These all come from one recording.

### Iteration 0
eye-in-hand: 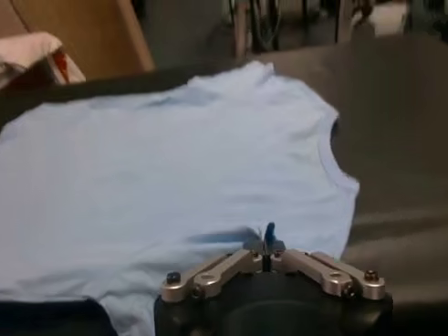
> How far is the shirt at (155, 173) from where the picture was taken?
17.6 in
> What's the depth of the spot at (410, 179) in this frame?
13.6 in
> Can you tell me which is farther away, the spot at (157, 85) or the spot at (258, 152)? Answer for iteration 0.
The spot at (157, 85)

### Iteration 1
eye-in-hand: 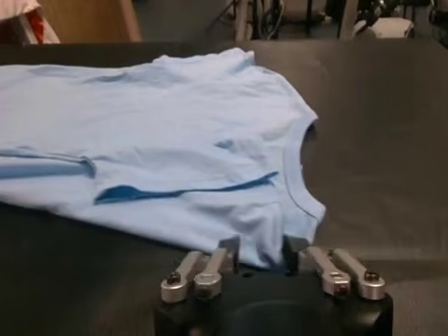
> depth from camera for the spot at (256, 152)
12.2 in
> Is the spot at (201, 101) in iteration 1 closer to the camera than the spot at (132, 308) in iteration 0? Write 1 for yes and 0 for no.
0
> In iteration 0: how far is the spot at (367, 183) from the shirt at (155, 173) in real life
11.4 in
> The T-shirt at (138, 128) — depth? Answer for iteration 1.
14.4 in
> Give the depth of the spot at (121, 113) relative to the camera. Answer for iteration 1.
15.9 in
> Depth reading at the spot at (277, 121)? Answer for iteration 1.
13.9 in
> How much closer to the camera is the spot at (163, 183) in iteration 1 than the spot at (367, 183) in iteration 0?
2.8 in
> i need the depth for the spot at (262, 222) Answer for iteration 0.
13.2 in
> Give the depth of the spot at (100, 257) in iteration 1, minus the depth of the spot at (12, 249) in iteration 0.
-5.2 in
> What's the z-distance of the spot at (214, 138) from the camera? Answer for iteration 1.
13.1 in
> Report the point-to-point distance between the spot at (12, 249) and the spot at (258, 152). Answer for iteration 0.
13.1 in
